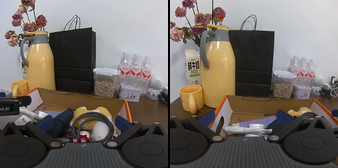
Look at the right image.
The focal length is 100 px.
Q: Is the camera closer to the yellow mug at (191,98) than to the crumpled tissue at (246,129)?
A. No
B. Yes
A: A.
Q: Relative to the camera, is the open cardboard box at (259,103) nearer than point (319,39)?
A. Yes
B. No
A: A.
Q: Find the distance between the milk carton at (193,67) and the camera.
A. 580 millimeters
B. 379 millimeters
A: B.
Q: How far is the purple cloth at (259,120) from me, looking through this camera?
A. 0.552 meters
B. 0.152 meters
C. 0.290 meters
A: C.
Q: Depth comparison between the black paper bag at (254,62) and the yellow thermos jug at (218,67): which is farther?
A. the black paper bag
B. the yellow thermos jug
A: A.
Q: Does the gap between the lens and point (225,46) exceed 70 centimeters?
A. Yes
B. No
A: B.
